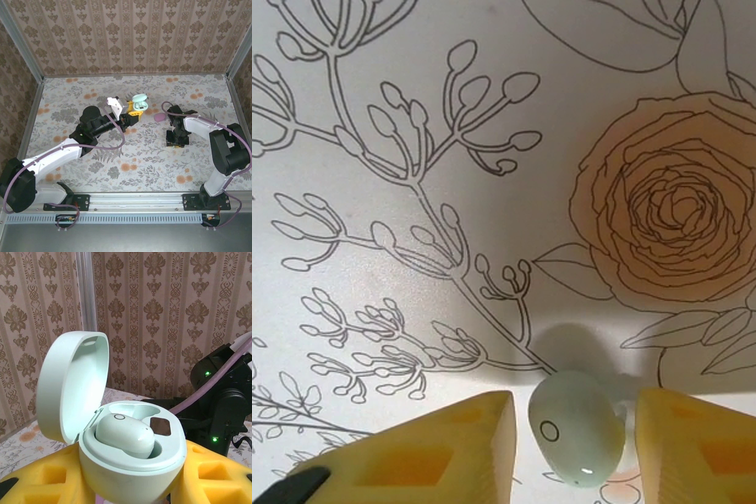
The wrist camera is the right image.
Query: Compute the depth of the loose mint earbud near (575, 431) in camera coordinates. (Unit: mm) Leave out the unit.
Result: 91
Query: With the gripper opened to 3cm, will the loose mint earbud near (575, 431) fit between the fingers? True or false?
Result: True
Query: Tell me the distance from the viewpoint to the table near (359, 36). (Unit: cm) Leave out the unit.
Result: 7.2
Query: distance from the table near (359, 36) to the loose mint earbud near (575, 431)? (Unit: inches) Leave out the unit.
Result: 3.1
